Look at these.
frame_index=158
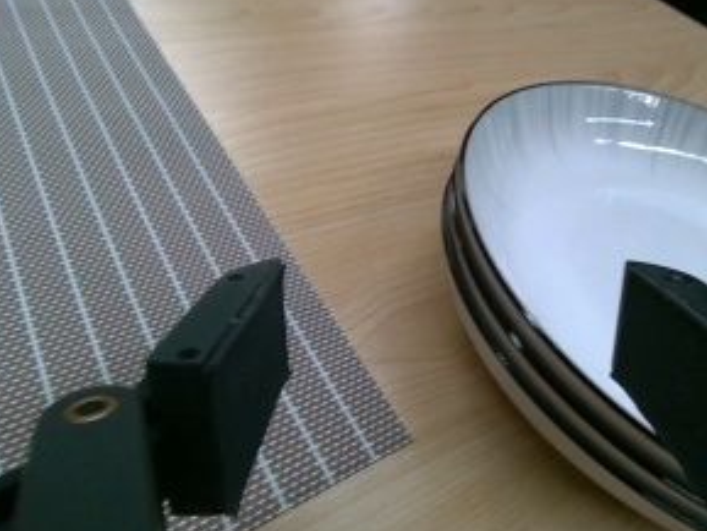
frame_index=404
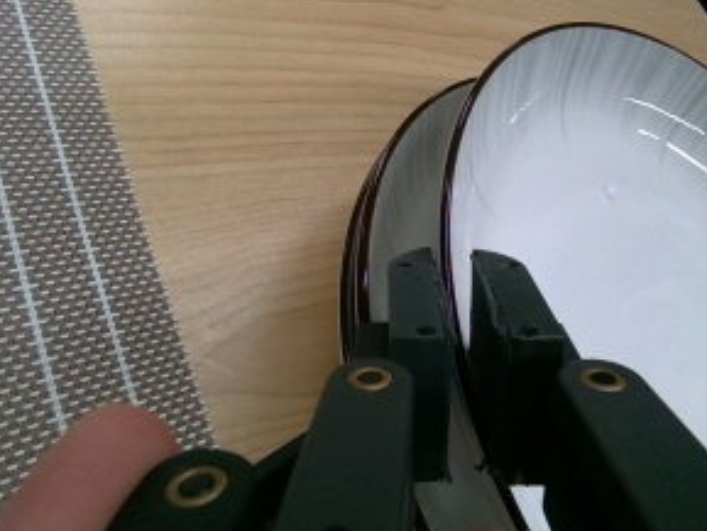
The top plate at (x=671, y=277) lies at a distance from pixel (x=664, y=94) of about 6.4 centimetres.
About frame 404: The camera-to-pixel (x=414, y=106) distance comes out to 19.4 centimetres.
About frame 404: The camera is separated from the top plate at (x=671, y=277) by 17.7 centimetres.
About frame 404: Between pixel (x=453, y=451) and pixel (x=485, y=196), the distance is 8.3 centimetres.
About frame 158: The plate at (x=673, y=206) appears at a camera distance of 20.3 centimetres.
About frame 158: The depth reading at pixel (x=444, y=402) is 15.4 centimetres.
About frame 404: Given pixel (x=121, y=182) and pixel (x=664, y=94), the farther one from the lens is pixel (x=664, y=94).
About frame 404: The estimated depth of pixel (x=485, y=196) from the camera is 14.4 centimetres.
